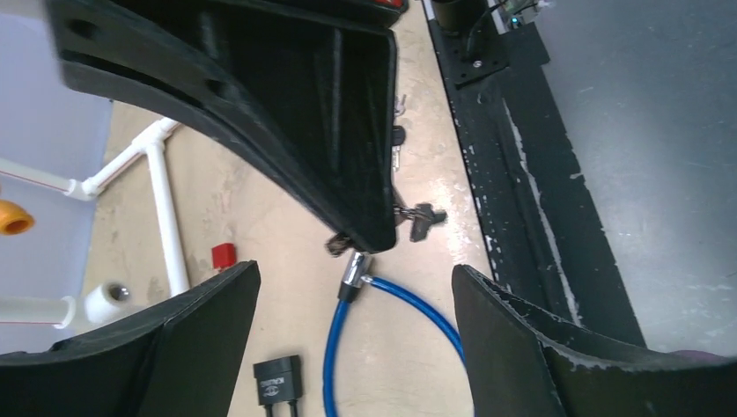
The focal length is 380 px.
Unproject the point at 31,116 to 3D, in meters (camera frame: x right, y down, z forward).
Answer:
(-0.639, -0.174, 0.721)

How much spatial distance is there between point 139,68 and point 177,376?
8.6 cm

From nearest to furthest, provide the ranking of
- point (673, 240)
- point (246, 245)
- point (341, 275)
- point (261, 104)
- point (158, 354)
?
point (158, 354) → point (261, 104) → point (673, 240) → point (341, 275) → point (246, 245)

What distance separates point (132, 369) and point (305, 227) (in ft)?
1.481

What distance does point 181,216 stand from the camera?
24.97 inches

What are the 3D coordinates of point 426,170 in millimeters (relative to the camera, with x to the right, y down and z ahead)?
(72, -47, 470)

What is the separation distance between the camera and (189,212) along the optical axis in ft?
2.063

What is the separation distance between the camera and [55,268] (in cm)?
68.9

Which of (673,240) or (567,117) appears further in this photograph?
(567,117)

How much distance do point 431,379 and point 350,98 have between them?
13.47 inches

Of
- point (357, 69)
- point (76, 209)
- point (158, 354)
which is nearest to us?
point (158, 354)

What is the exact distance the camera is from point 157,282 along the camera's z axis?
0.610 metres

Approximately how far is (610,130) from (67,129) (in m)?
0.957

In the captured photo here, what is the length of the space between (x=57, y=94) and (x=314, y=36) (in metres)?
0.919

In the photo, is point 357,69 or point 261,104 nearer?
point 261,104

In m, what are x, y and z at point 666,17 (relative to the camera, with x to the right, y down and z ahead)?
(0.323, -0.207, 0.402)

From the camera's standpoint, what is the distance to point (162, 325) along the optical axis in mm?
84

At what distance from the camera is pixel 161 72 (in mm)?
110

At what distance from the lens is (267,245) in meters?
0.538

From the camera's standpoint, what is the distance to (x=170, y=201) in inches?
25.10

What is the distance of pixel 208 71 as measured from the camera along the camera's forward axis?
0.347ft

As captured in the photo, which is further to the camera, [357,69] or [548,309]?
[548,309]

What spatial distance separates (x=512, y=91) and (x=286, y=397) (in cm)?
44.3
